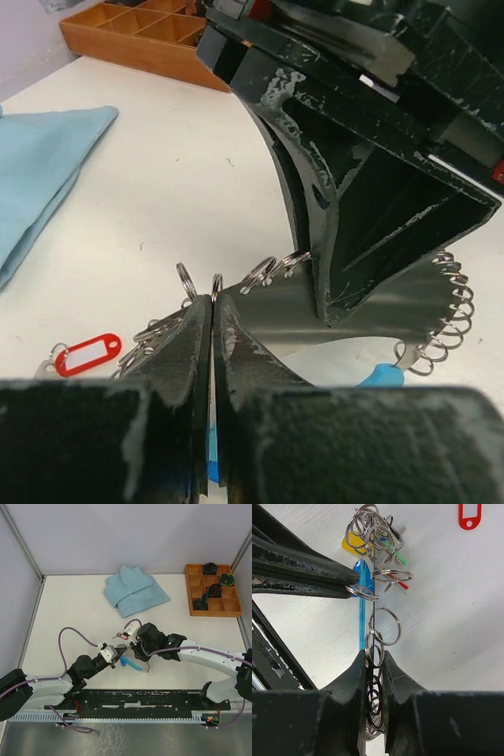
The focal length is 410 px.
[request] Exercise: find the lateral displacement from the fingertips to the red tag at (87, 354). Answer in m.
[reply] Close to 0.09 m to the left.
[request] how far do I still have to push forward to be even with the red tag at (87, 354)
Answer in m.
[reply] 0.05 m forward.
